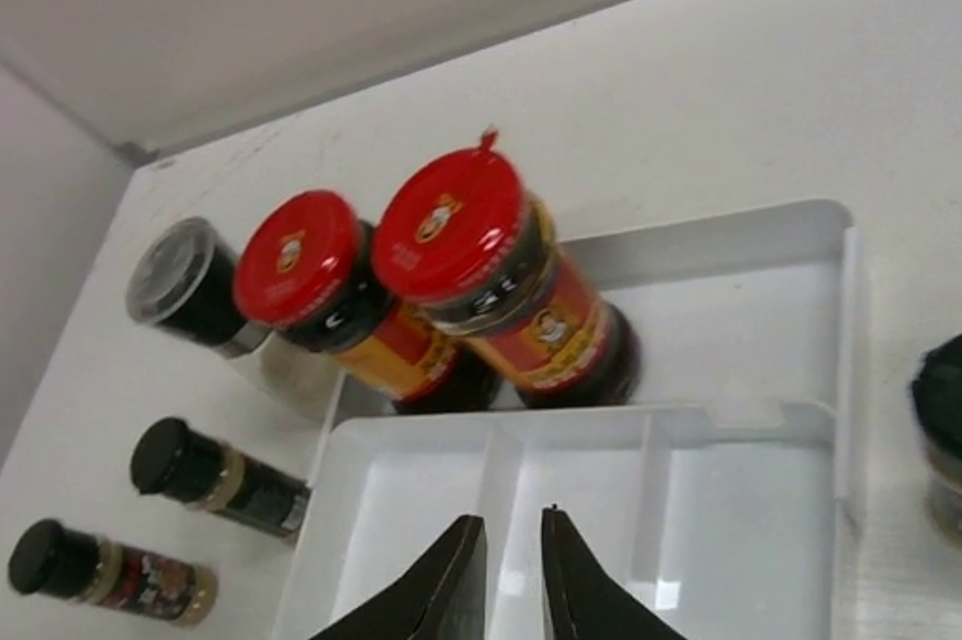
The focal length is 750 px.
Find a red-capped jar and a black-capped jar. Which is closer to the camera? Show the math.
Red-capped jar: at (309, 284), depth: about 30.4 cm
Black-capped jar: at (182, 464), depth: about 35.8 cm
Depths: 30.4 < 35.8
Answer: red-capped jar
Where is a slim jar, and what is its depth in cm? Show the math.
Position in the image: (61, 563)
Opposite edges: (107, 607), (120, 544)
Size in the image = sqrt((120 - 107)^2 + (607 - 544)^2) = 64 px
Real size: about 3.5 cm
Distance from the camera = focal length * real size / size in the image = 750 * 3.5 / 64 = 41.0 cm
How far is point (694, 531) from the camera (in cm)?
32.6
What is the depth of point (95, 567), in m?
0.396
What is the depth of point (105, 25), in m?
0.651
